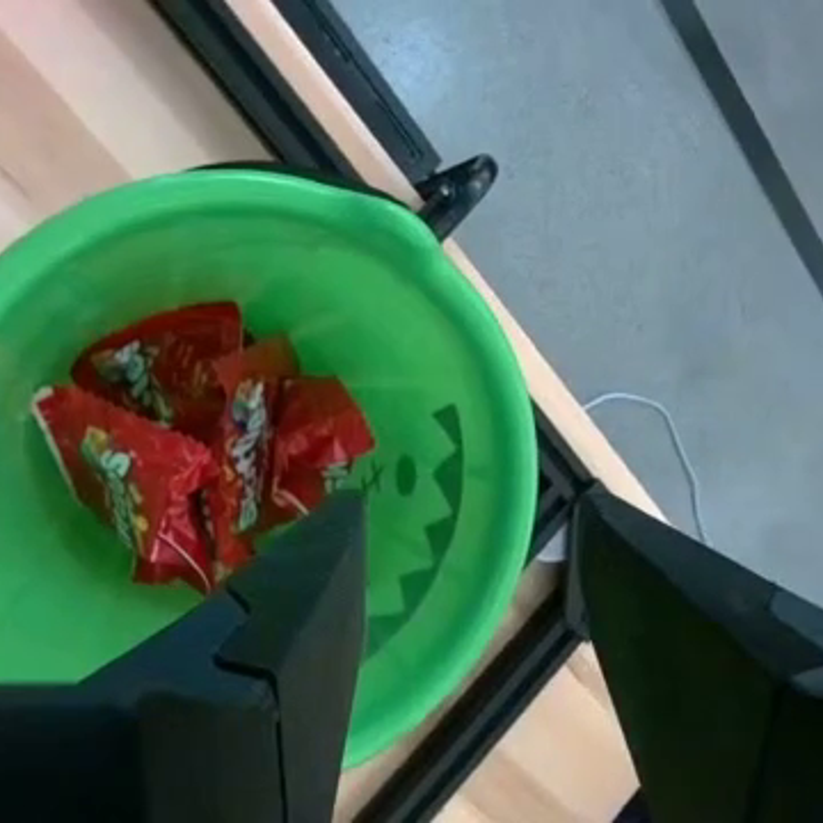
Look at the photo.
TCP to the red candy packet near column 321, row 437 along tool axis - 153 mm
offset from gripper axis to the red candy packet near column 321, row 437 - left: 47 mm, then down: 50 mm
